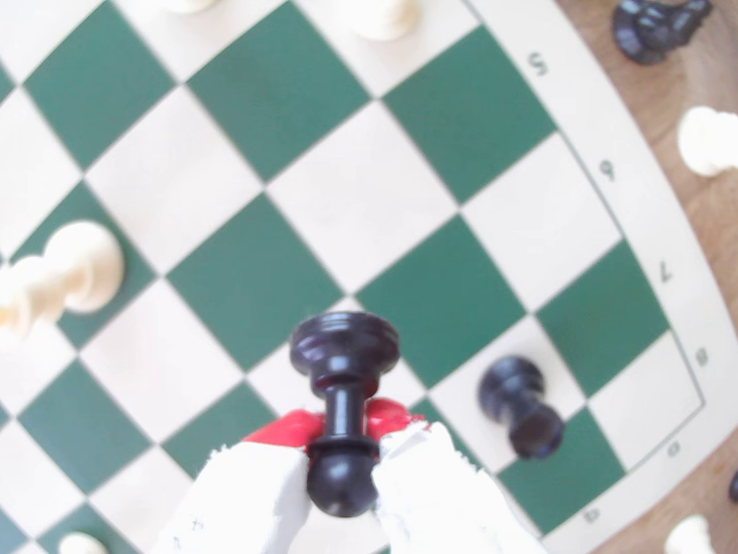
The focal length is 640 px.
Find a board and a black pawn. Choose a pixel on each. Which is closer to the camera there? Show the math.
Board: pixel (267, 96), depth ≈ 16.1 cm
Black pawn: pixel (342, 373), depth ≈ 10.2 cm
Compare the depths: 10.2 < 16.1
Closer: black pawn
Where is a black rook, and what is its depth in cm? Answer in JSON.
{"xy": [521, 407], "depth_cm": 15.2}
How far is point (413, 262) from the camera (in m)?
0.170
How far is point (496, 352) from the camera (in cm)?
17.5
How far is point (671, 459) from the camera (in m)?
0.181
